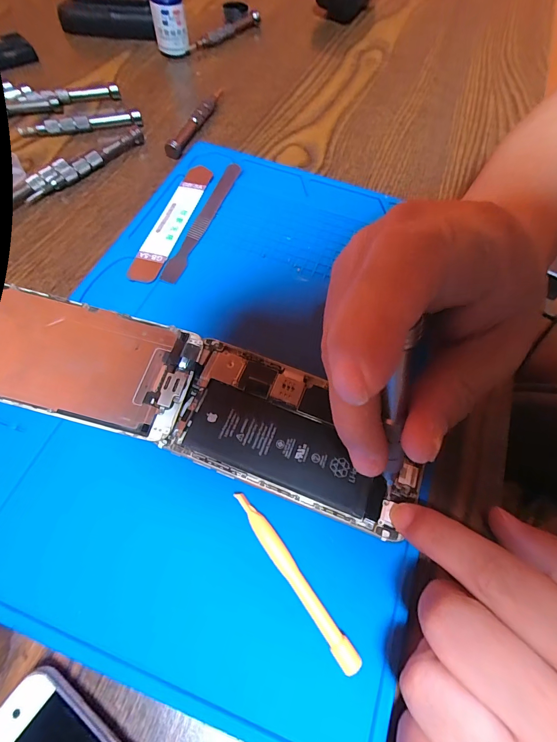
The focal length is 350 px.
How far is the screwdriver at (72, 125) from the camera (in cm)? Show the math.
Opposite edges: (18, 132), (141, 116)
Actual span parallel to the image plane: about 10.2 cm
Apparent span = sqrt((141 - 18)^2 + (132 - 116)^2) = 124 px
Depth = focal length * actual span / apparent span = 350 * 10.2 / 124 = 28.8 cm
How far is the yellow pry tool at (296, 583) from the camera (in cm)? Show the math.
Opposite edges: (241, 493), (357, 673)
Actual span parallel to the image plane: about 9.4 cm
Apparent span = sqrt((357 - 241)^2 + (673 - 493)^2) = 214 px
Depth = focal length * actual span / apparent span = 350 * 9.4 / 214 = 15.4 cm
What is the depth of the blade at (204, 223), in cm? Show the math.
Opposite edges: (239, 166), (165, 282)
Actual span parallel to the image plane: about 9.8 cm
Apparent span = sqrt((239 - 165)^2 + (282 - 166)^2) = 138 px
Depth = focal length * actual span / apparent span = 350 * 9.8 / 138 = 24.9 cm
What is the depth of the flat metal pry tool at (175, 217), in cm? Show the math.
Opposite edges: (202, 166), (138, 282)
Actual span parallel to the image plane: about 9.3 cm
Apparent span = sqrt((202 - 138)^2 + (282 - 166)^2) = 132 px
Depth = focal length * actual span / apparent span = 350 * 9.3 / 132 = 24.7 cm
